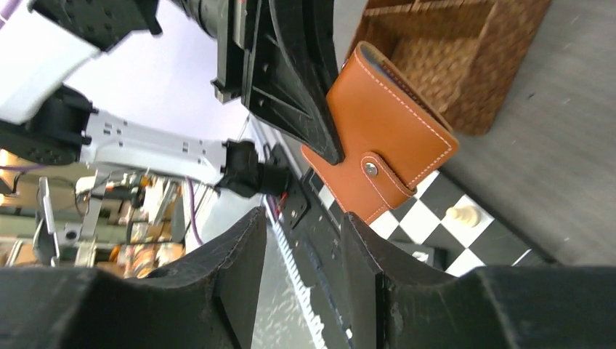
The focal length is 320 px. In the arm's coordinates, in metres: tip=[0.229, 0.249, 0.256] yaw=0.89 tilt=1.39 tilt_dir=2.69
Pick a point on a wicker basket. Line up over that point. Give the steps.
Wicker basket: pixel (454, 41)
Spot straight below the gripper: (495, 254)
Gap right in the picture ≈ -0.003 m
Gap up in the picture ≈ 0.260 m
Picture right, in the arm's axes = (cos(yaw), sin(yaw)) = (cos(0.89), sin(0.89)) = (0.629, 0.777)
Picture up, in the arm's axes = (-sin(yaw), cos(yaw)) = (-0.777, 0.629)
Move = gap right × picture right + gap up × picture up = -0.003 × (0.629, 0.777) + 0.260 × (-0.777, 0.629) = (-0.204, 0.161) m
New position = tip + move = (0.229, 0.249) + (-0.204, 0.161) = (0.025, 0.410) m
Length of the move = √((-0.204)² + 0.161²) = 0.260 m
Already lined up (within 0.02 m)? 0.260 ≥ 0.02, so no
